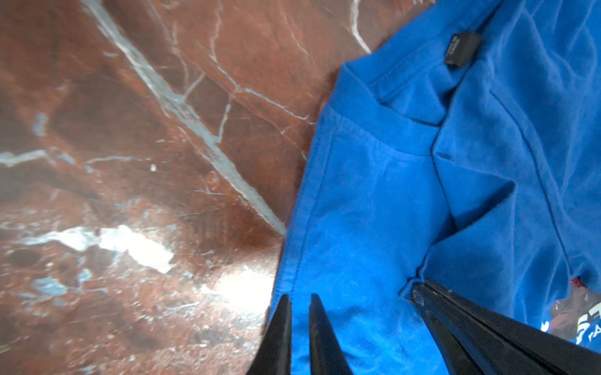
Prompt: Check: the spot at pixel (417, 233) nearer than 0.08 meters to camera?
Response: nope

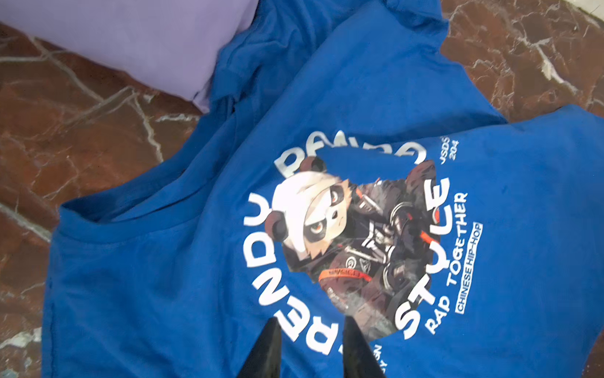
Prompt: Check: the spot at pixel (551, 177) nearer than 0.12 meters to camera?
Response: nope

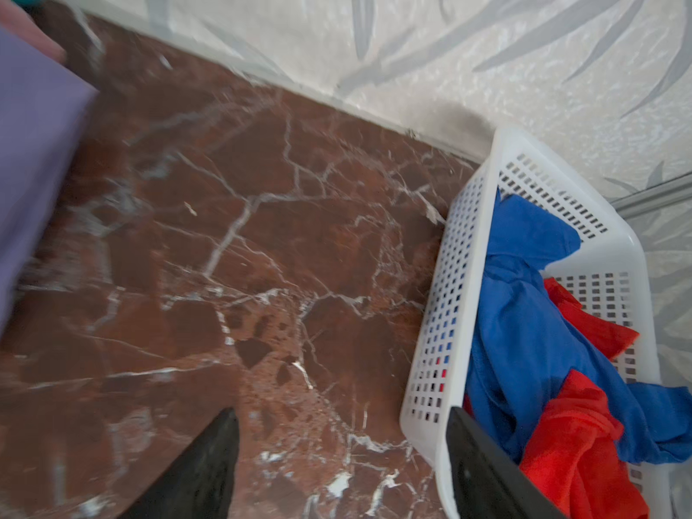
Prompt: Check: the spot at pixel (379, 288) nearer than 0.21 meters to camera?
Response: nope

